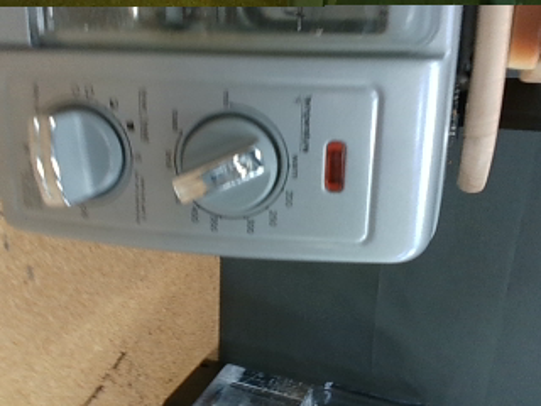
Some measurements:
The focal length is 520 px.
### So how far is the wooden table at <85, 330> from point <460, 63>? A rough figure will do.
Taking depth into account, the wooden table at <85, 330> and point <460, 63> are 0.33 m apart.

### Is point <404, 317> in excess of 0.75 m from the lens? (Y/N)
N

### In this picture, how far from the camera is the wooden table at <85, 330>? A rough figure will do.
Relative to the camera, the wooden table at <85, 330> sits at a depth of 0.40 m.

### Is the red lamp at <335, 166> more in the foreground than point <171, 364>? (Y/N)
Y

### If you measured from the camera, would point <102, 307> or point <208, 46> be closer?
Of point <102, 307> and point <208, 46>, the lower depth value goes to point <208, 46>.

